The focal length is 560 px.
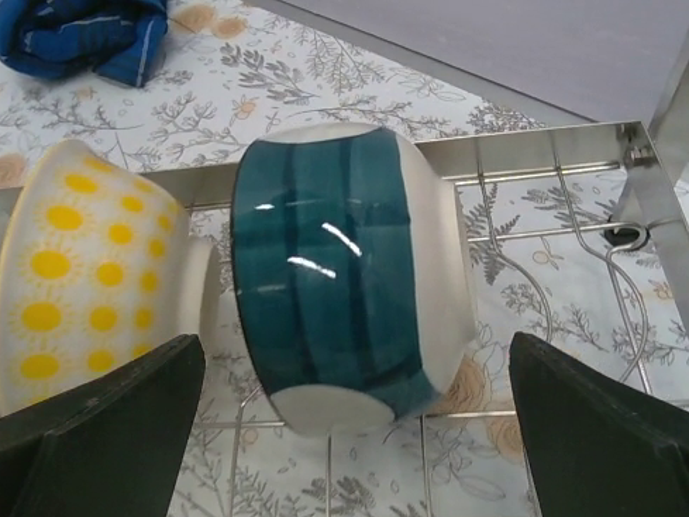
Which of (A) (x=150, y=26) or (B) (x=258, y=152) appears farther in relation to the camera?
(A) (x=150, y=26)

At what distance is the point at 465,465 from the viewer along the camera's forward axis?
24.9 centimetres

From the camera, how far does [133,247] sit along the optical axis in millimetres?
186

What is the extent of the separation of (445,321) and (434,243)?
0.93 inches

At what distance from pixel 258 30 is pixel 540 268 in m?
0.308

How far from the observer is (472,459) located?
0.819 feet

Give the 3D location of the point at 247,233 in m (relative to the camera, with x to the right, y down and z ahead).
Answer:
(-0.027, -0.007, 0.157)

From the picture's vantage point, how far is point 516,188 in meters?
0.329

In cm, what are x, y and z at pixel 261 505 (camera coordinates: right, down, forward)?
(-3.9, 11.5, 25.5)

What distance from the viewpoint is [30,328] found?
168mm

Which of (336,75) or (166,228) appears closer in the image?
(166,228)

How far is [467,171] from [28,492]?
0.792ft

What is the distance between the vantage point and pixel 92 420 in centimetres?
8.9

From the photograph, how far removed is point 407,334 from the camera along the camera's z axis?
15.7 cm

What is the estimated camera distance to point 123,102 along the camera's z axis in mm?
438

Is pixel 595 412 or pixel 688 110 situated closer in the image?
pixel 595 412

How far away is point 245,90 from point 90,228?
0.875ft

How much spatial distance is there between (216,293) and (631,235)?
8.58 inches

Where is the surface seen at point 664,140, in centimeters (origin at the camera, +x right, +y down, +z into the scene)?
(13.6, -5.0, 23.2)

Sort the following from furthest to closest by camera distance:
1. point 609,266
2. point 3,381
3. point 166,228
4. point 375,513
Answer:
point 609,266, point 375,513, point 166,228, point 3,381

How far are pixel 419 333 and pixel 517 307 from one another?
146 mm

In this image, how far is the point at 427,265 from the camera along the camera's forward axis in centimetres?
16.0

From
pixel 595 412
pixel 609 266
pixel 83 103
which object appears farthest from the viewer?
pixel 83 103
